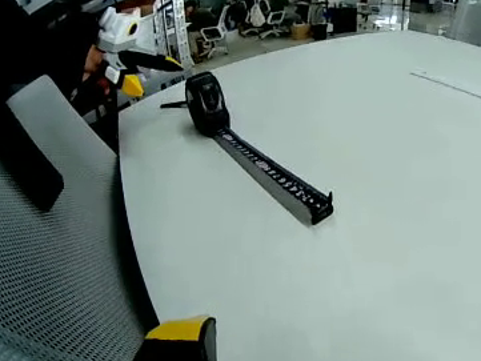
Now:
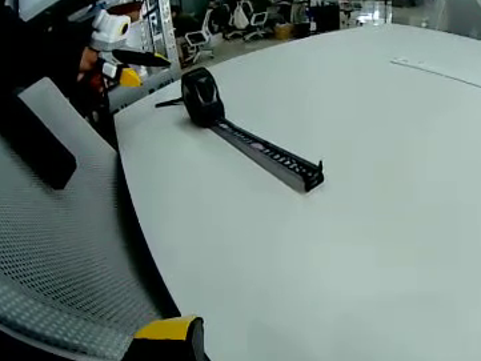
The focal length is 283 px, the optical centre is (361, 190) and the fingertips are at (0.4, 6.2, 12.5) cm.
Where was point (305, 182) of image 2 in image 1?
[312, 214]
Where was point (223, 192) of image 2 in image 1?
[222, 216]
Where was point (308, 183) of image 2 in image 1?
[315, 215]
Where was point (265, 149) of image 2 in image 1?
[271, 170]
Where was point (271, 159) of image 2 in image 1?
[276, 182]
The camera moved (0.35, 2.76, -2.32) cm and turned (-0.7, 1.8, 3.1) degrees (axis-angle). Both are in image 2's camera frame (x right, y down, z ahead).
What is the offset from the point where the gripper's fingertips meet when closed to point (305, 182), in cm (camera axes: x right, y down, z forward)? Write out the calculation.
Match in image 1: (312, 214)
Lens distortion: small
Without the rotation = (312, 214) rotated by (0.7, -1.8, -3.1) degrees = (304, 214)
Parallax in y = 214 - 182 = 32 px
Pixels from centre = 214 - 190 = 24 px
Depth = (focal length * move down - pixels from centre * move ahead) / parallax = (283 * 2.76 - 24 * (-2.32)) / 32 = (781.08 - (-55.68)) / 32 = 836.76 / 32 = 26.1 cm
Right of the camera = (x - centre x) * depth / focal length = (305 - 361) * 26.1 / 283 = -5.2 cm
Down from the camera = (y - centre y) * depth / focal length = (182 - 190) * 26.1 / 283 = -0.7 cm
Offset = (right, down, depth) - fingertips = (-5.2, -0.7, 26.1) - (0.4, 6.2, 12.5) = (-5.6, -6.9, 13.6) cm
Between the fingers? no
